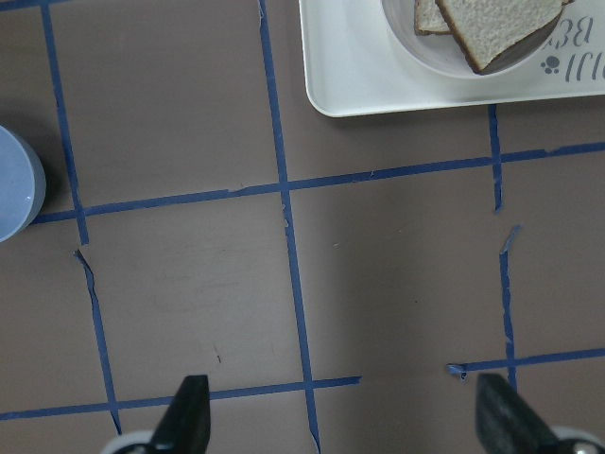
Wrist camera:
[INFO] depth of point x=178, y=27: 48.5 cm
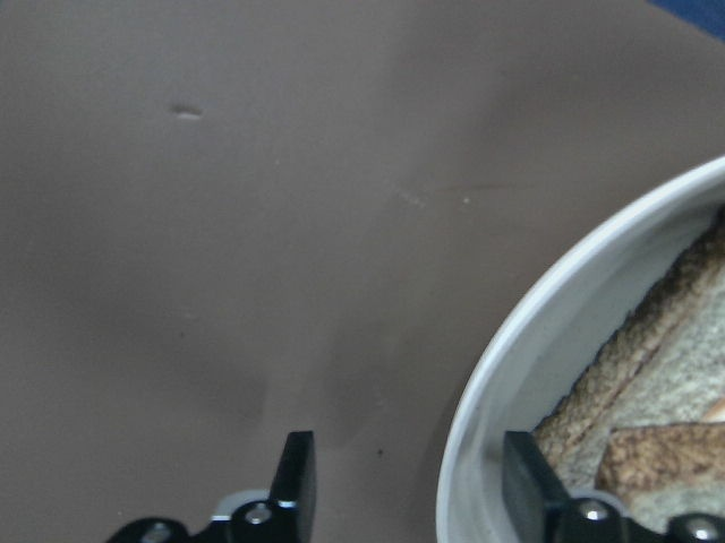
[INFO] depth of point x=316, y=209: 14.1 cm
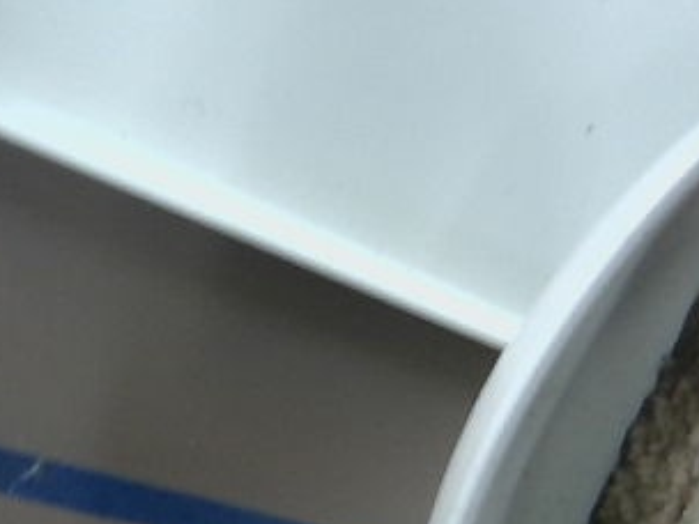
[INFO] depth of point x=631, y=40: 28.4 cm
